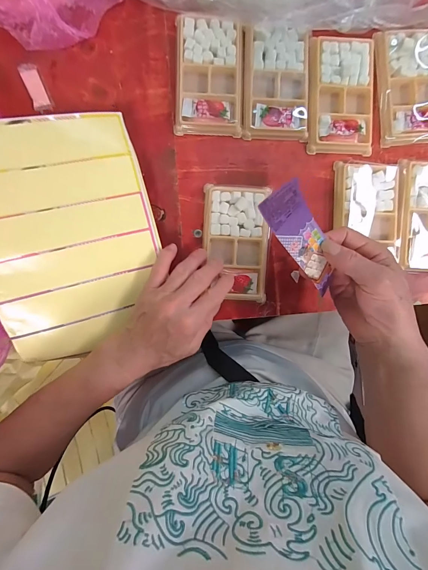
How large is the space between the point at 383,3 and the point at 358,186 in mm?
213

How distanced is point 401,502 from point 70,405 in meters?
0.290

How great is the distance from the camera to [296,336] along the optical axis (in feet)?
1.610

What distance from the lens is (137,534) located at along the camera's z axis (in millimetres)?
169

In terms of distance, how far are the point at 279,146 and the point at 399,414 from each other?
0.319m

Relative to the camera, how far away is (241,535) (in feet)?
0.591

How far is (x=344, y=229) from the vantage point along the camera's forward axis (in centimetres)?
27.3

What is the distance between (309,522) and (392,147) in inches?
16.00

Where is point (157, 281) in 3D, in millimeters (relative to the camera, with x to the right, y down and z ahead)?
(-60, -4, 307)

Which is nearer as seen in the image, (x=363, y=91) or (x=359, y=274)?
(x=359, y=274)

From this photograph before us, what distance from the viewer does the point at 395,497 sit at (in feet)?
0.677

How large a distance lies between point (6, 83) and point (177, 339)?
0.360 metres

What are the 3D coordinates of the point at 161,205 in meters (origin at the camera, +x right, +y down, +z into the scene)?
(-0.064, -0.097, 0.354)

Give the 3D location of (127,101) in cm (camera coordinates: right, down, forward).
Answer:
(-10.4, -22.1, 35.1)

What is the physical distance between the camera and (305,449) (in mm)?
239

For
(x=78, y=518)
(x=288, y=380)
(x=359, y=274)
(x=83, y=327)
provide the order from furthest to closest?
(x=288, y=380), (x=83, y=327), (x=359, y=274), (x=78, y=518)

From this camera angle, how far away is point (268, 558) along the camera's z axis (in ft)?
0.546

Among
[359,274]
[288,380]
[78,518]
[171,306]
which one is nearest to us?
[78,518]

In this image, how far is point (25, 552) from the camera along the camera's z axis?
6.65 inches

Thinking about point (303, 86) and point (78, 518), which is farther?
point (303, 86)

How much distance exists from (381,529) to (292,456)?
6.8 cm

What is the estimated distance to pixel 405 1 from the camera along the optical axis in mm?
337
